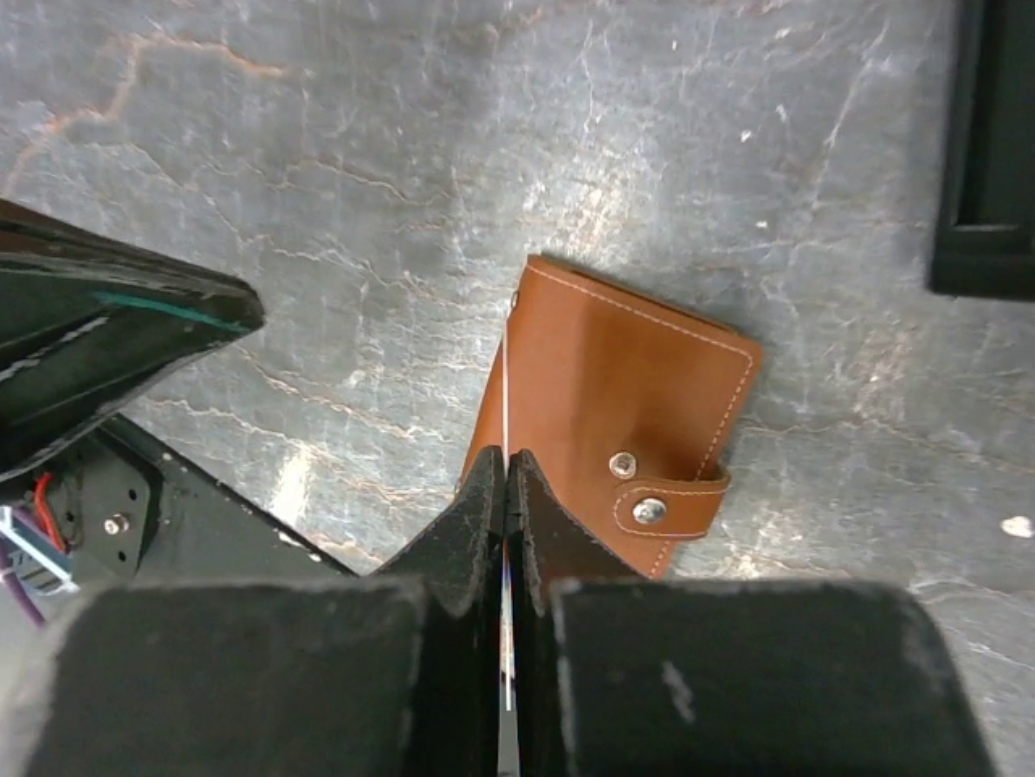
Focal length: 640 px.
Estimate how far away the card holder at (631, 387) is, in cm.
20.6
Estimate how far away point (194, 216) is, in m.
0.270
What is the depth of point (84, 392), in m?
0.163
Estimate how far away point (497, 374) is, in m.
0.220
